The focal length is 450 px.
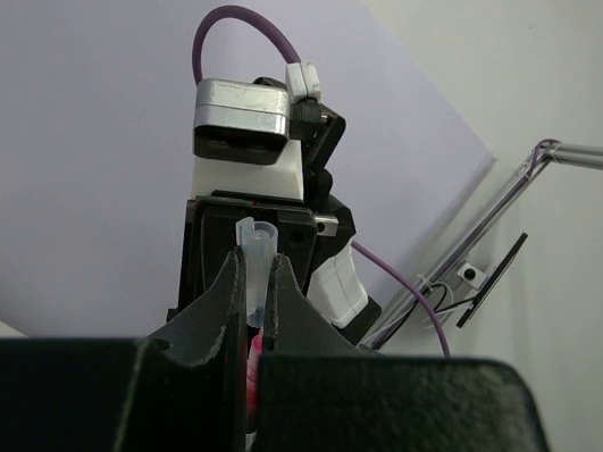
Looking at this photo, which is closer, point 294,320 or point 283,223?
point 294,320

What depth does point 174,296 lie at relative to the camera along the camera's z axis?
0.88 meters

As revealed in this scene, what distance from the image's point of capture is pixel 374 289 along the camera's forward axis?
100.9cm

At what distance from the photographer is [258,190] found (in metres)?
0.23

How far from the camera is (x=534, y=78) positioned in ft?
3.37

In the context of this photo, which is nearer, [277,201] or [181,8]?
[277,201]

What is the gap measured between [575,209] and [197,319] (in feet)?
4.25

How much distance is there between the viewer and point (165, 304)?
876 mm

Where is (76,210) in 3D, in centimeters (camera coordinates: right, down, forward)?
(-40.9, -2.8, 78.6)

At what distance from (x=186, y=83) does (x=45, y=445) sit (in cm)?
81.7

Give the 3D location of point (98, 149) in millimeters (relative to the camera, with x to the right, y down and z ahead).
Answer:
(-362, -136, 768)

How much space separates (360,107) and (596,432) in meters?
1.28

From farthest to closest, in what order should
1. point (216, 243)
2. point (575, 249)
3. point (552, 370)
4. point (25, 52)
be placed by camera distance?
point (552, 370)
point (575, 249)
point (25, 52)
point (216, 243)

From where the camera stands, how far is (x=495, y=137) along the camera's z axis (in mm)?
1035

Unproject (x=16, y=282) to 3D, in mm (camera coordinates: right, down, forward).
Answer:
(-525, 104, 792)

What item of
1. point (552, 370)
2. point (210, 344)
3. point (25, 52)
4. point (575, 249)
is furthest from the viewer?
point (552, 370)

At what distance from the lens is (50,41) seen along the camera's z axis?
2.317ft

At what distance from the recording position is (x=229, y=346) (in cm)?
7.6

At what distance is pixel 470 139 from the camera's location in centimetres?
99.8

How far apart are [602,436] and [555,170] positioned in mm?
894

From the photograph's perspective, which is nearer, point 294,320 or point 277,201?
point 294,320

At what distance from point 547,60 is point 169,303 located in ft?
3.26

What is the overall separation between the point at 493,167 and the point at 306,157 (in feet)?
2.84
